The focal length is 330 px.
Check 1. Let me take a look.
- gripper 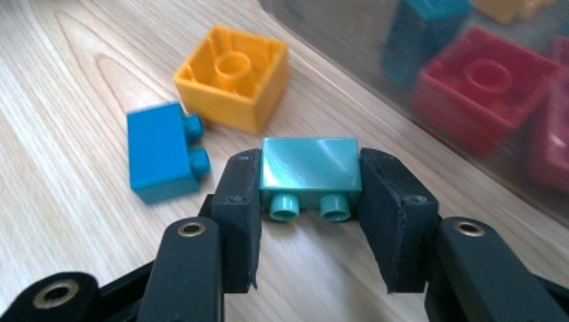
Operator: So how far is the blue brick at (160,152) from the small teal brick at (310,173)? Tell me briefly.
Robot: Looks like 2.0 in.
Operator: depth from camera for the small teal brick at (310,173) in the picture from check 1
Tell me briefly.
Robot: About 3.5 in.
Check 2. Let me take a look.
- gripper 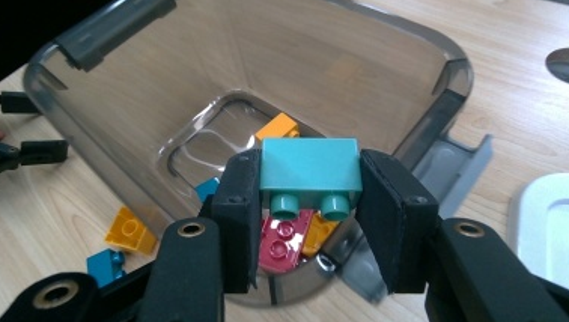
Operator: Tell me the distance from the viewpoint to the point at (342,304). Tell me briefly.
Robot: It's roughly 8.9 in from the lens.
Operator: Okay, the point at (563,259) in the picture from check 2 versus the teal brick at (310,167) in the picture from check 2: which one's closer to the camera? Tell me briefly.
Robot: Should be the teal brick at (310,167) in the picture from check 2.
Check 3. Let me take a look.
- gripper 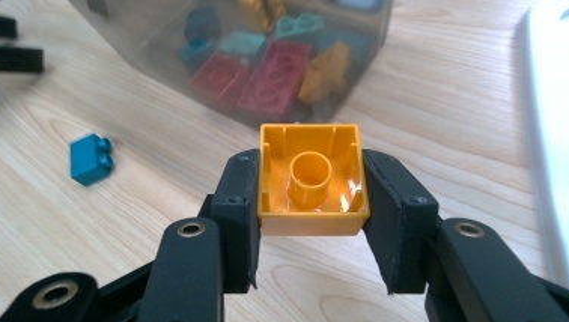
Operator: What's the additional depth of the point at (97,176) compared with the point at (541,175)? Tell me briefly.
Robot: 2.3 in farther.
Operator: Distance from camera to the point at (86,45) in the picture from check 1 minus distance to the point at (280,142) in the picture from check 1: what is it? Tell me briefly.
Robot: by 2.5 in
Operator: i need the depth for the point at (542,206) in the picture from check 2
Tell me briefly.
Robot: Estimated at 9.0 in.
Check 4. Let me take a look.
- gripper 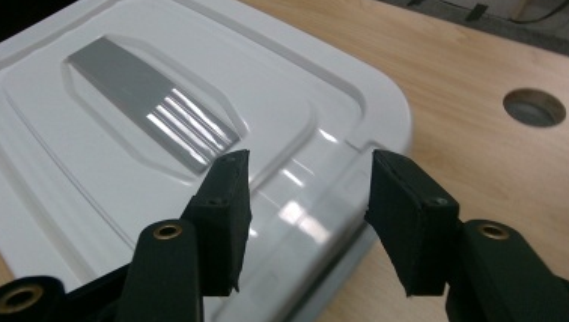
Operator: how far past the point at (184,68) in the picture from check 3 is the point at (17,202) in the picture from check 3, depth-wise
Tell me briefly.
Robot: 1.5 in, approximately.
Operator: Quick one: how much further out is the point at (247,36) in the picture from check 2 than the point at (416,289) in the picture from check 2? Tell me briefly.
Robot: 8.1 in.
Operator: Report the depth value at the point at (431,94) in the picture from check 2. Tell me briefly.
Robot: It's 6.9 in away.
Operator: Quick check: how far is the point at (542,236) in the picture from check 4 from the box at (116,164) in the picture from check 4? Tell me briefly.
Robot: About 12.1 in.
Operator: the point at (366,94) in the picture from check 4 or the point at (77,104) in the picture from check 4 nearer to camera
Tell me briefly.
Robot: Pretty sure it's the point at (366,94) in the picture from check 4.
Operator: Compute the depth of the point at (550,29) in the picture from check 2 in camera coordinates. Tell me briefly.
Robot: Approximately 12.9 in.
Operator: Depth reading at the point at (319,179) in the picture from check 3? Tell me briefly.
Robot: Roughly 4.4 in from the viewpoint.
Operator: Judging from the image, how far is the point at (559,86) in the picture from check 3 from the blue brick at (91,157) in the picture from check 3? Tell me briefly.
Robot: Estimated: 11.6 in.
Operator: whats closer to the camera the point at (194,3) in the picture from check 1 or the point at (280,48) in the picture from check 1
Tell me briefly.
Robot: I'd say the point at (280,48) in the picture from check 1.
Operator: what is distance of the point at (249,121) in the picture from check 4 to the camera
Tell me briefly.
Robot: It's 9.1 in away.
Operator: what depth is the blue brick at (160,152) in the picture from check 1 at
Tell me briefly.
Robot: Roughly 4.2 in.
